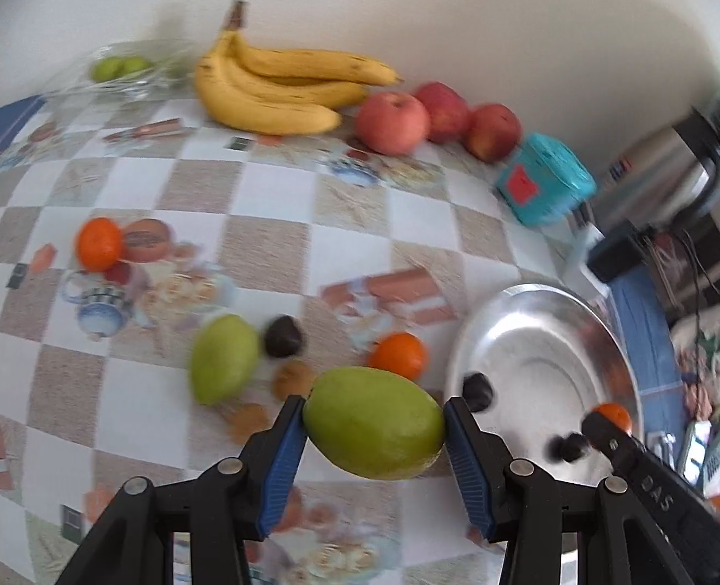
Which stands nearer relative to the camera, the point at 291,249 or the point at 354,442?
the point at 354,442

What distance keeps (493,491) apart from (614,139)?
62.1cm

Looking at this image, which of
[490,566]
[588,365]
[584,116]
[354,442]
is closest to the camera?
[354,442]

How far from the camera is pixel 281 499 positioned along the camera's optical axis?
0.237 ft

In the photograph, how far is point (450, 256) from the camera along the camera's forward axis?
27.7cm

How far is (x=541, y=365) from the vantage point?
0.253 metres

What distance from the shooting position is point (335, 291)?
0.764 feet

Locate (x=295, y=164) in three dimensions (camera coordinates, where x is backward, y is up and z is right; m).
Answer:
(-0.280, 0.116, -0.058)

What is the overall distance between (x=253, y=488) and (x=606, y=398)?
330mm

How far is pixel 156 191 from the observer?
0.232 meters

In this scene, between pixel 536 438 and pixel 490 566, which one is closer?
pixel 490 566

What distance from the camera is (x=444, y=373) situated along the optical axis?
22.6cm

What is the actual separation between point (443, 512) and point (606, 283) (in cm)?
28.7

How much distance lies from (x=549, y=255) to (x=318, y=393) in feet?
1.078

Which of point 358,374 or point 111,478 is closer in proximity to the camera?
point 358,374

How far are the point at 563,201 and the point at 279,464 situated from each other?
0.352 m

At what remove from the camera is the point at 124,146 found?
9.68 inches

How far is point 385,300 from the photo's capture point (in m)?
0.240

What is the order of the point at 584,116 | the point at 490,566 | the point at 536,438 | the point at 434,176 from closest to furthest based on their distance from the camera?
the point at 490,566
the point at 536,438
the point at 434,176
the point at 584,116

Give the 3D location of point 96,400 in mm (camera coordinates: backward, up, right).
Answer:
(-153, -64, -168)

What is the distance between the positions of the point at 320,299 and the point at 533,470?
180mm

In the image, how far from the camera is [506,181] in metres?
0.336

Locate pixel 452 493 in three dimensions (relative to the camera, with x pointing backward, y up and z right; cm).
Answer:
(-18.5, -13.2, 6.1)
